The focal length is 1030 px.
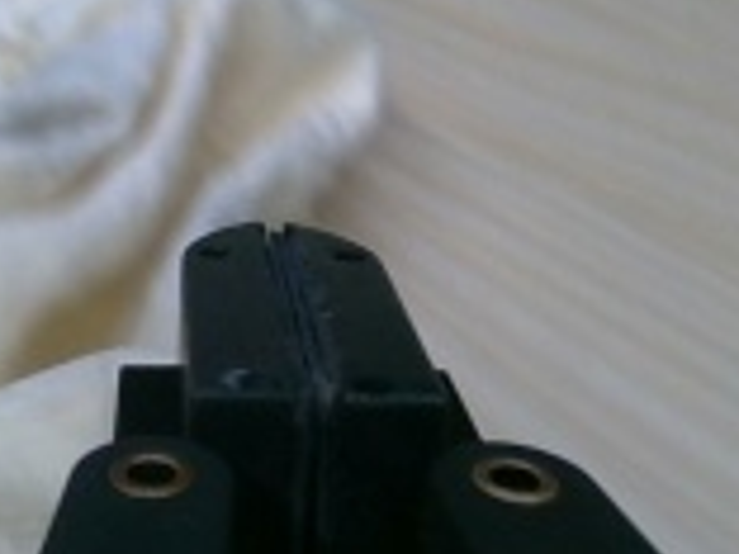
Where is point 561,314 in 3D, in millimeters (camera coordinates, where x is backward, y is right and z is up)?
(-218, 37, -7)

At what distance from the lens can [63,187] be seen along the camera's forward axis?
17.9 cm

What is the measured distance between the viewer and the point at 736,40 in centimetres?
27.2

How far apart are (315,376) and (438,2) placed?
0.201 metres

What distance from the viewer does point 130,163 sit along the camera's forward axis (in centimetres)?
18.4

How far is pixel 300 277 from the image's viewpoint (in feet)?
0.335

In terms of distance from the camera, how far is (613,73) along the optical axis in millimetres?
260

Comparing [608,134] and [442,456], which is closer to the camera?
[442,456]

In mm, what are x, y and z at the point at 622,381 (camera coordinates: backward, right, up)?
(-212, 47, -20)

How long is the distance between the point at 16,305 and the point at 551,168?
0.413 ft

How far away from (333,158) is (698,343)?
0.080 metres

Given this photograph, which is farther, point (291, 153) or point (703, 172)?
point (703, 172)

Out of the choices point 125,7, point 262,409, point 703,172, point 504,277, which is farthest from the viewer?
point 703,172

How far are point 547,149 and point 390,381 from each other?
0.560 feet

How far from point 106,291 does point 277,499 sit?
108mm

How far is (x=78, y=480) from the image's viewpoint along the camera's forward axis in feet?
0.227

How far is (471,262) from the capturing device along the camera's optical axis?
0.731ft

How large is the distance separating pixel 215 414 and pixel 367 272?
0.029 m

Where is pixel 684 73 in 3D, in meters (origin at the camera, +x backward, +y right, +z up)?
(-0.263, 0.073, 0.049)

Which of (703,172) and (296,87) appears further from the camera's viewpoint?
(703,172)

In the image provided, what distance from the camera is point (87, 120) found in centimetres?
18.4

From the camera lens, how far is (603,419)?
0.207 meters

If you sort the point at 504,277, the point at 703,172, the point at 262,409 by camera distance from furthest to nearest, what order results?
the point at 703,172 → the point at 504,277 → the point at 262,409
